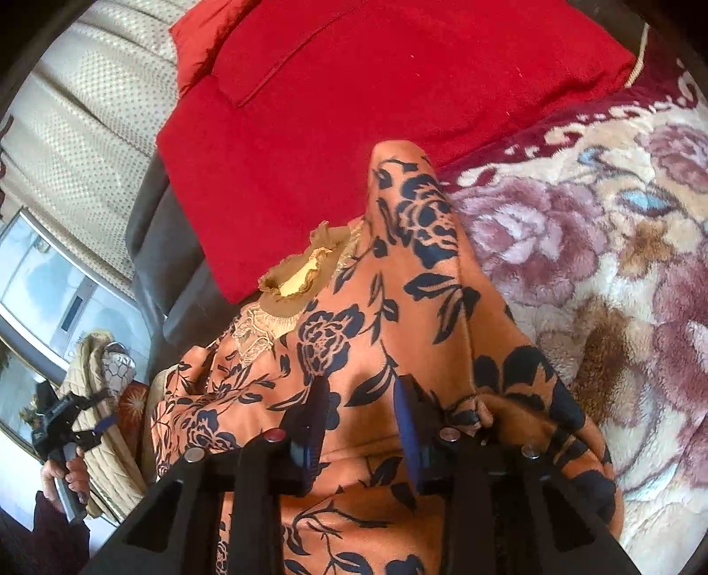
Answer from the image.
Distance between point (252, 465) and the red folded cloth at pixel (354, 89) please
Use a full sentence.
Going straight from point (252, 465) to the red folded cloth at pixel (354, 89) covers 39.0 centimetres.
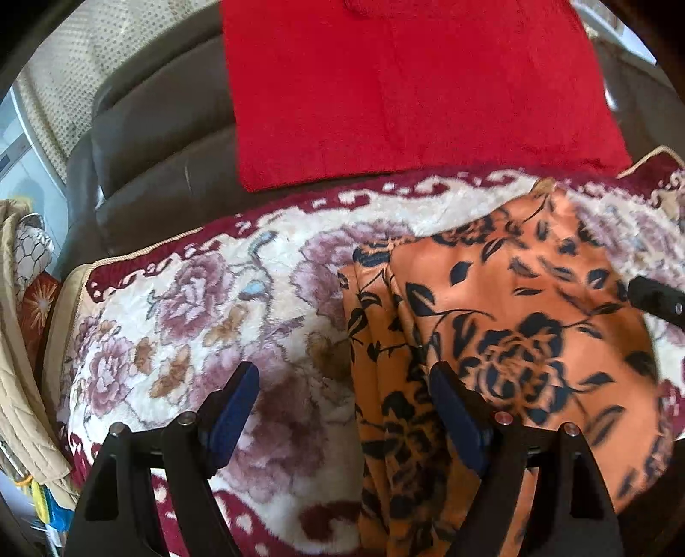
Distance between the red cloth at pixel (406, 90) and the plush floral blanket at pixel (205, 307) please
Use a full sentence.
Going straight from the red cloth at pixel (406, 90) to the plush floral blanket at pixel (205, 307) covers 42.6 centimetres.
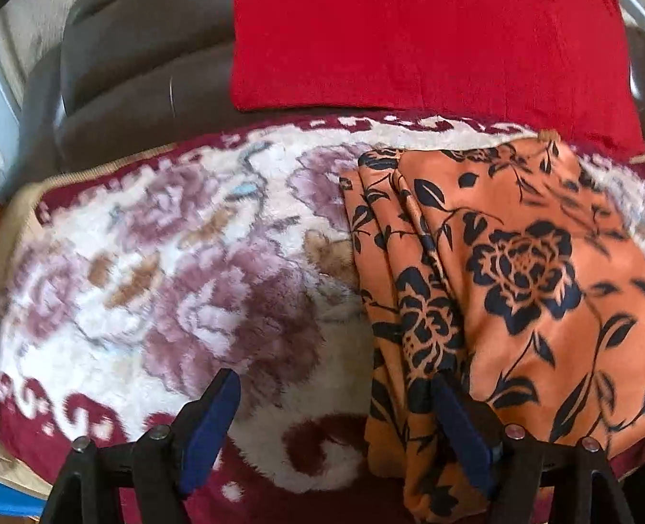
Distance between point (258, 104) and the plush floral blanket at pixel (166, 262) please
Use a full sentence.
Going straight from point (258, 104) to the plush floral blanket at pixel (166, 262) covers 27.7 centimetres.
